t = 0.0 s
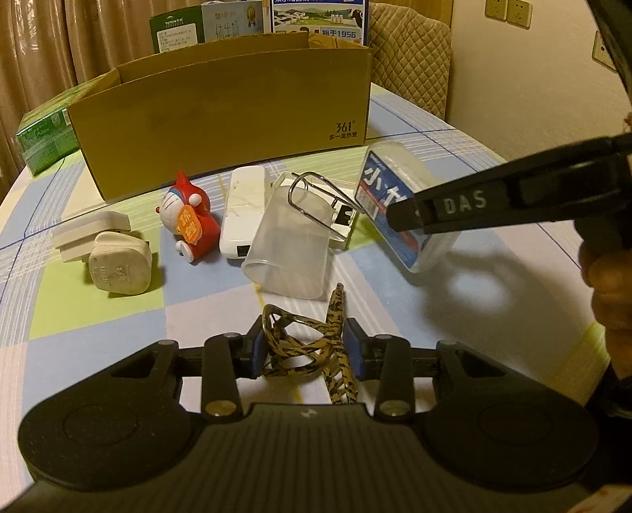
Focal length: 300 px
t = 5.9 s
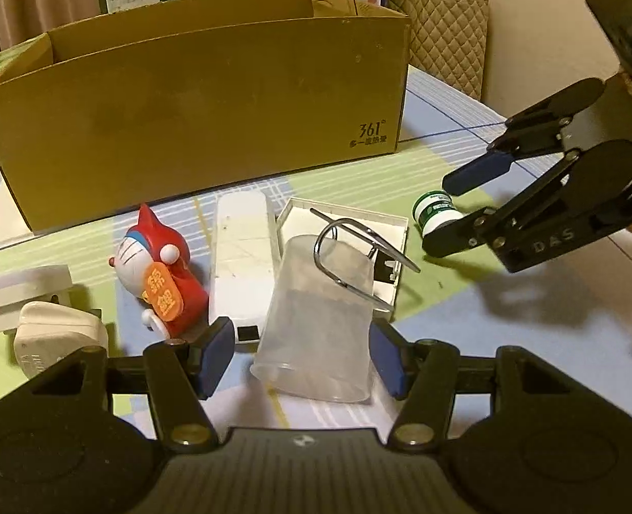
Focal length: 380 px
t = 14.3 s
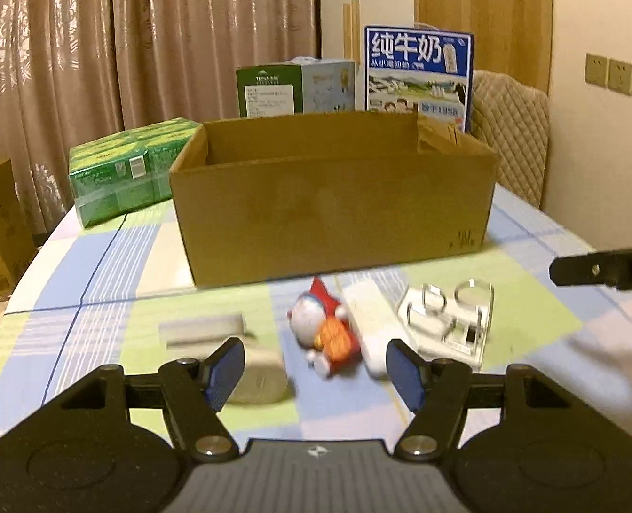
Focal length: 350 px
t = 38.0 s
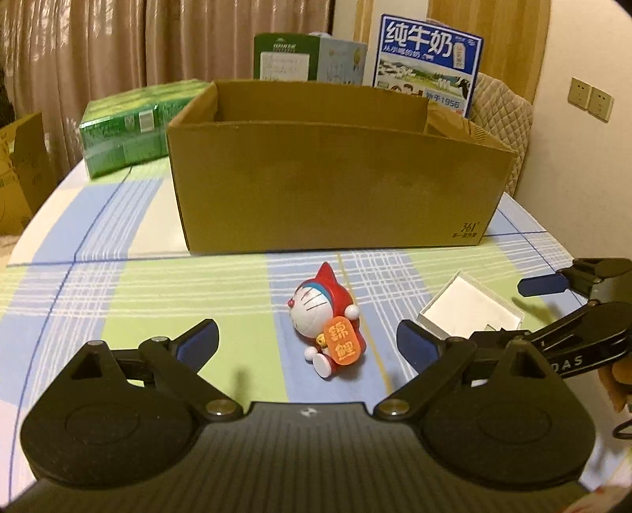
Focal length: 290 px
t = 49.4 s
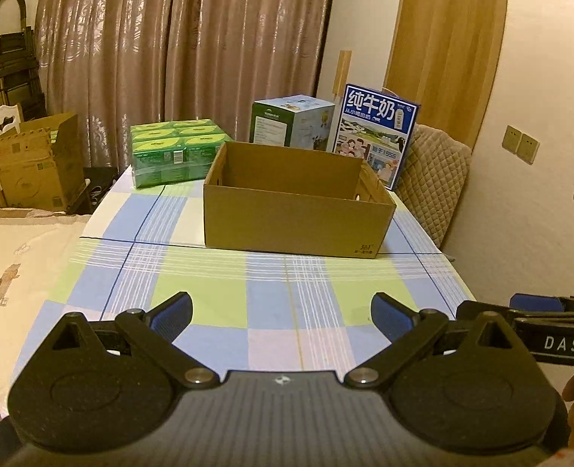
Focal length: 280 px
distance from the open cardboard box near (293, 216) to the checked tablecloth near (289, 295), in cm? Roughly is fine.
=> 13
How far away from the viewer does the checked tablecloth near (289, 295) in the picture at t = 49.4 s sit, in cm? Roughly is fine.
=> 44
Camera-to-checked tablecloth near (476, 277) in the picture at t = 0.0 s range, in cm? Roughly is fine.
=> 21
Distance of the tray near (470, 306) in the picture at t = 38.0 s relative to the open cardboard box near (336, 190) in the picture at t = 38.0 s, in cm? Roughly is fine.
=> 17
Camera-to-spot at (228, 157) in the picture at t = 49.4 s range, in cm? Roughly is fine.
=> 61
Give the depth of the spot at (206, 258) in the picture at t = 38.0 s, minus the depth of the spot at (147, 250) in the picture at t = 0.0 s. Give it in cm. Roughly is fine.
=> 8
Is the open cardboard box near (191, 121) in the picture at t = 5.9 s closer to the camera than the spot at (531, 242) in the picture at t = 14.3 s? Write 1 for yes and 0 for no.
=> 1
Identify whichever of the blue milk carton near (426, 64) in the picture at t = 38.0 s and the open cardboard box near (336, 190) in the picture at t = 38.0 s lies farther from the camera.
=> blue milk carton
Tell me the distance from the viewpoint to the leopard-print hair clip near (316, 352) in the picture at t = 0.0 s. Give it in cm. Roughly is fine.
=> 16
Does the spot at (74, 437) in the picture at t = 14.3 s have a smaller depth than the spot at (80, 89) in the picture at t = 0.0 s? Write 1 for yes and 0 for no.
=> 1
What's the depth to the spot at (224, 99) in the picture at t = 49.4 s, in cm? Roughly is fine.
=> 147
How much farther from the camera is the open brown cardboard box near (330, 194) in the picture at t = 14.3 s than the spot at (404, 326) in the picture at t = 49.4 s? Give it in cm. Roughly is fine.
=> 22
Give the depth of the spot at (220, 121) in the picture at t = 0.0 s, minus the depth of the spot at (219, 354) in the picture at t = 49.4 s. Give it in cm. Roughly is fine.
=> -6
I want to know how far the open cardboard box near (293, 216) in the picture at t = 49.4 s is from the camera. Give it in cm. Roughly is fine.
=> 47
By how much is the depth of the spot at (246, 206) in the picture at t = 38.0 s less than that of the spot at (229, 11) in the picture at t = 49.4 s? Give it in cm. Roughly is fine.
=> 92
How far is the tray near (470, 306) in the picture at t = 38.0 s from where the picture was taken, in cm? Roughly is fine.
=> 25
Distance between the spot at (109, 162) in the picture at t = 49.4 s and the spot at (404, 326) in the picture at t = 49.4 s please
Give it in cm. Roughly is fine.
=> 197
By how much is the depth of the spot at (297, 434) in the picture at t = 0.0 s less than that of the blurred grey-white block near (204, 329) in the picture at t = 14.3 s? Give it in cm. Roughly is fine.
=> 18
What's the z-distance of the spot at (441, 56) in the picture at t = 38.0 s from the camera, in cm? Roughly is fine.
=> 47
